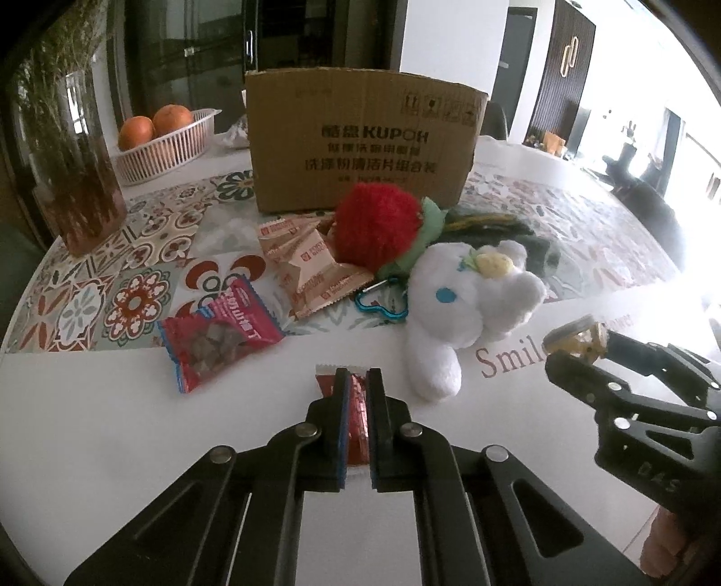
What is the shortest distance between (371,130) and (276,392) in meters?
0.23

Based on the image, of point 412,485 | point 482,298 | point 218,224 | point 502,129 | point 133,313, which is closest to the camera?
point 412,485

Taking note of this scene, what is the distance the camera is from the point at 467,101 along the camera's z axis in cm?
20.0

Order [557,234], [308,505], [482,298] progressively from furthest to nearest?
[557,234] > [482,298] > [308,505]

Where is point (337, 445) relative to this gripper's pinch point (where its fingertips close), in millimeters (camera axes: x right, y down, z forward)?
(-5, 6, -57)

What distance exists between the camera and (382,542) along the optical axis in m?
0.11

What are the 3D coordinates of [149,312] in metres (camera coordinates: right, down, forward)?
(-0.181, 0.005, 0.193)

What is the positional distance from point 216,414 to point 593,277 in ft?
1.43

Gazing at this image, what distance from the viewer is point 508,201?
0.36m

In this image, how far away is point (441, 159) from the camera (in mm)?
253

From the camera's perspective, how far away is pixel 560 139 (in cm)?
174.6

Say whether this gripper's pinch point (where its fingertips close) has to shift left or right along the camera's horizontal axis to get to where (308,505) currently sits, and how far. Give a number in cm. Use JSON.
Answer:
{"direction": "left", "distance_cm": 2.7}

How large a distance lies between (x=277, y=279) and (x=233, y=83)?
5.007ft

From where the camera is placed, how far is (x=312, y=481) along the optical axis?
0.06 meters

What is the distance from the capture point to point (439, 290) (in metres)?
0.17

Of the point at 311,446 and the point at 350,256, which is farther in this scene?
the point at 350,256

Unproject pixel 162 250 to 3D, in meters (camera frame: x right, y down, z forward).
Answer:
(-0.211, -0.060, 0.242)

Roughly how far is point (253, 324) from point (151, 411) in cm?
10.1

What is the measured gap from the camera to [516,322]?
159mm

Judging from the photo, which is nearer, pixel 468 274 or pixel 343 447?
pixel 343 447

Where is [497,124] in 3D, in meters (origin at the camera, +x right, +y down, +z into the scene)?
(0.456, -0.592, 0.673)

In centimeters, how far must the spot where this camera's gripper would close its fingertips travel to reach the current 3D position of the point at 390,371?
5.5

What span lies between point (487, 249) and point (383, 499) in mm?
174

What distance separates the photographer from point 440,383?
0.497 feet

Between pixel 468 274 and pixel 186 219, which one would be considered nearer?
pixel 468 274

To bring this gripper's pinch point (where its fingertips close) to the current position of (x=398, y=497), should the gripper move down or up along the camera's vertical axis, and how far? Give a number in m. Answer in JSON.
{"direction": "down", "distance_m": 0.074}

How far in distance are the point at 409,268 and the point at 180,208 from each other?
306 mm
